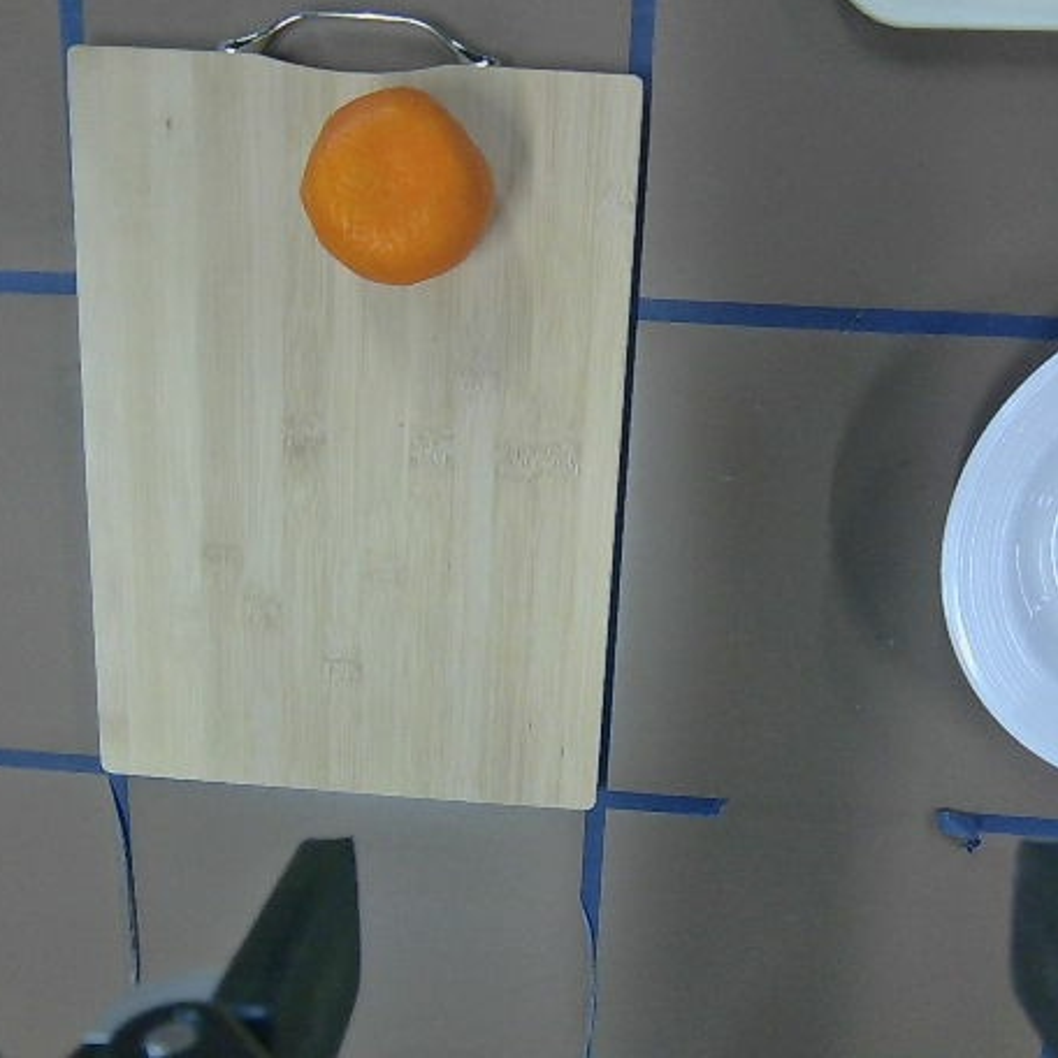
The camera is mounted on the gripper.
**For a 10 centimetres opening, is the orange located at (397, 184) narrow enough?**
Yes

